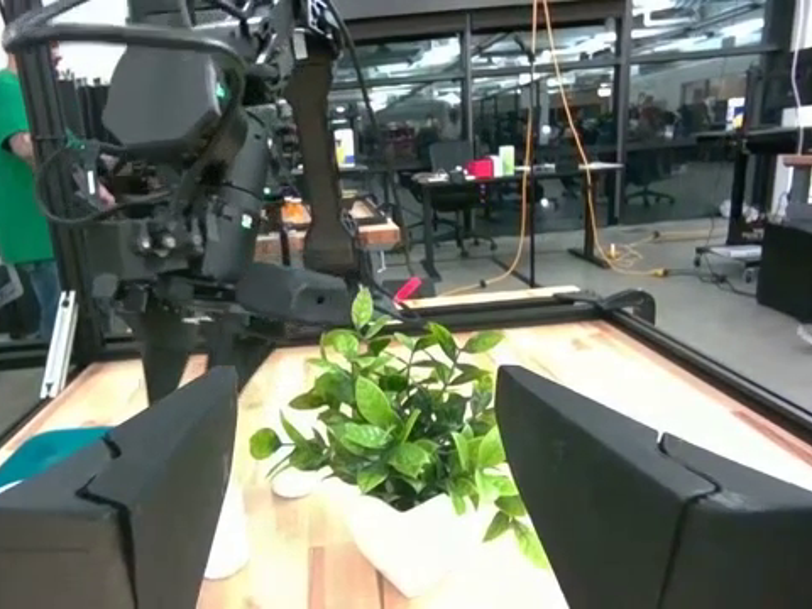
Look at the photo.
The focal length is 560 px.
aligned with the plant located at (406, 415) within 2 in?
No.

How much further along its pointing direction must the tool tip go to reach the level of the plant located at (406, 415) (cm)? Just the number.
17

